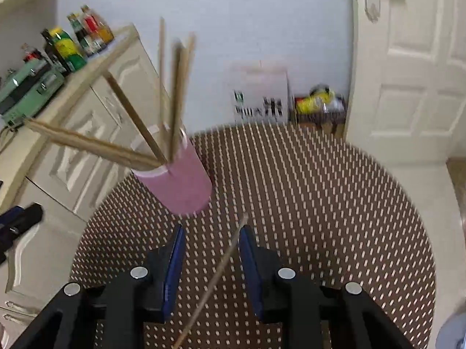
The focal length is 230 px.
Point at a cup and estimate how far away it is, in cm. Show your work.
Location: (181, 183)
Endpoints: (157, 197), (201, 163)
Span in the image = √((201 − 157)² + (197 − 163)²) = 56 px
Actual span ≈ 7.1 cm
Depth = focal length × actual span / span in the image = 230 × 7.1 / 56 = 29.2 cm
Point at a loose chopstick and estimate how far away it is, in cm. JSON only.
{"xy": [208, 292], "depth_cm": 24.6}
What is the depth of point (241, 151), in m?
0.360
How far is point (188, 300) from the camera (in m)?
0.248
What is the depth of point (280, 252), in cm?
25.2
